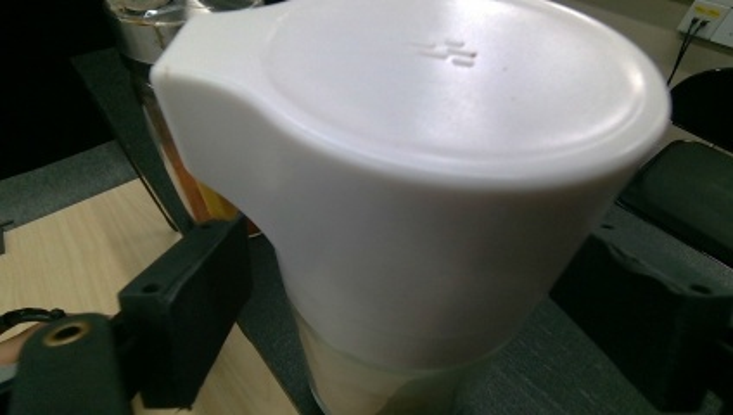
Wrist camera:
[request] Depth-wise, which is further back, the surface at [557, 379] or the surface at [692, 324]?
[reply] The surface at [557, 379].
[request] Depth-wise, which is further back, the surface at [728, 244] or the surface at [114, 94]?
[reply] The surface at [728, 244].
[request] Depth-wise, which is further back, the surface at [675, 153] or the surface at [590, 353]?
[reply] The surface at [675, 153].
[request] What's the z-distance of the surface at [730, 213] from the camera in centimetres?
[reply] 117.9 cm.
[request] How distant is the surface at [557, 379] from the surface at [675, 153] in centimetres?
[reply] 167.6 cm.
